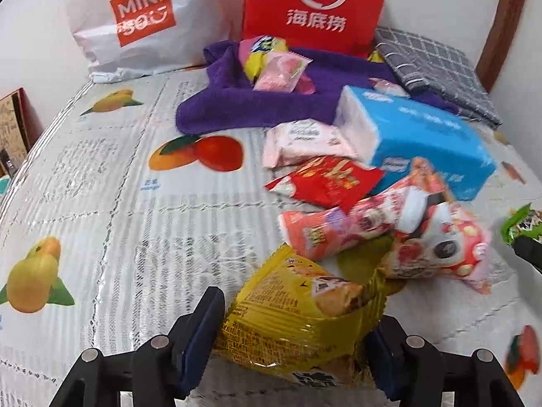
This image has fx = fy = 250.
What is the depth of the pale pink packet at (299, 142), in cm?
20.4
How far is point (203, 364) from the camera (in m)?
0.08
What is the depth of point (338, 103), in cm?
21.6
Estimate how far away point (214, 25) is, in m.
0.28
